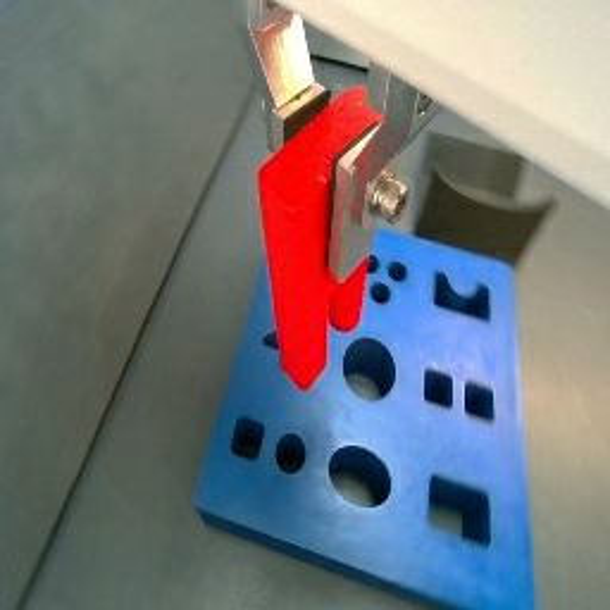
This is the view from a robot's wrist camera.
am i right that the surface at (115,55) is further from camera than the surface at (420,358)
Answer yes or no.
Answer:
Yes
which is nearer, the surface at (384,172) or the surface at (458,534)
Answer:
surface at (384,172)
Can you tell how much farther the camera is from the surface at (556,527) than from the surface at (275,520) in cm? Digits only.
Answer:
5.0
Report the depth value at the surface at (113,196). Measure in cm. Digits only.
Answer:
35.4
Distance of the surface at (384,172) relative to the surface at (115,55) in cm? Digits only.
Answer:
37.0
